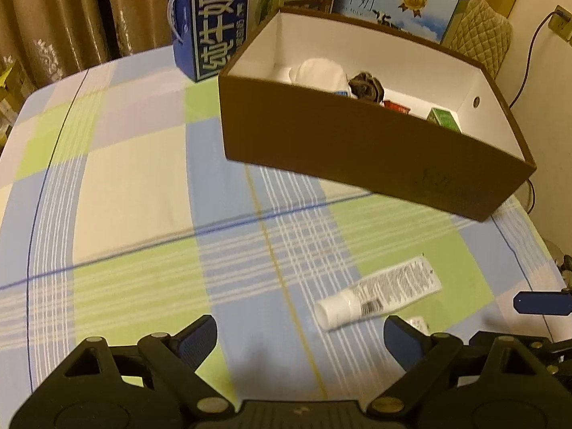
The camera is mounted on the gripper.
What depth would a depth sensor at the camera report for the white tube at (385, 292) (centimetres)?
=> Around 26.9 cm.
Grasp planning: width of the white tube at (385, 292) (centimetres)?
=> Close to 3.8 cm.
